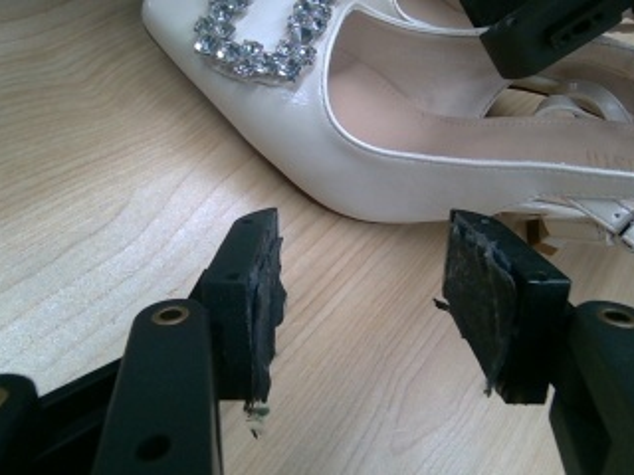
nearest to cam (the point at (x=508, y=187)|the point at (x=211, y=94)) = The point at (x=508, y=187)
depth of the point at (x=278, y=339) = 15.2 cm
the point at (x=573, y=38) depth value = 14.4 cm
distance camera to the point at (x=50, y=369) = 12.4 cm
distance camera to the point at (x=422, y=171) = 14.5 cm
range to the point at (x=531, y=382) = 7.6 cm
